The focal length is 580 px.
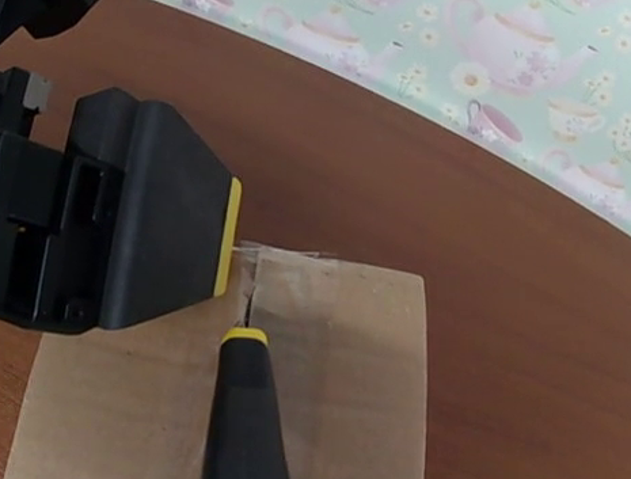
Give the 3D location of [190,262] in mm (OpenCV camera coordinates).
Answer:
(-34, 6, 154)

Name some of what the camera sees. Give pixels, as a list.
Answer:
- black cutter [246, 432]

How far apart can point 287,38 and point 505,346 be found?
0.359 m

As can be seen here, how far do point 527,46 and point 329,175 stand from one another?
22.5cm

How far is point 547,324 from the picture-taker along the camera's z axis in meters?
0.441

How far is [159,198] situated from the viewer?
0.144 m

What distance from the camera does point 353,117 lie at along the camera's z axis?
0.495 meters

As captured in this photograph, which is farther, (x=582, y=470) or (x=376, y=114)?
(x=376, y=114)

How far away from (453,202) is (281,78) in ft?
0.610

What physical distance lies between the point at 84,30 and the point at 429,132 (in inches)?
12.98

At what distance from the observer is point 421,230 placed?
45.1 centimetres

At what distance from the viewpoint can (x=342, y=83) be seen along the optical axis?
51.6cm

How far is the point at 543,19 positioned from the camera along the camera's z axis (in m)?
0.448

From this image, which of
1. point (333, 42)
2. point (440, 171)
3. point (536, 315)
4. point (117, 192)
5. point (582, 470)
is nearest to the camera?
point (117, 192)

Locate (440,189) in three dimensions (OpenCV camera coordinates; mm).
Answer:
(107, -42, 481)

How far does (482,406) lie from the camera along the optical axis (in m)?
0.384

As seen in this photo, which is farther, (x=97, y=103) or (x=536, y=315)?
(x=536, y=315)

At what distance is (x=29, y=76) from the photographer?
0.401ft
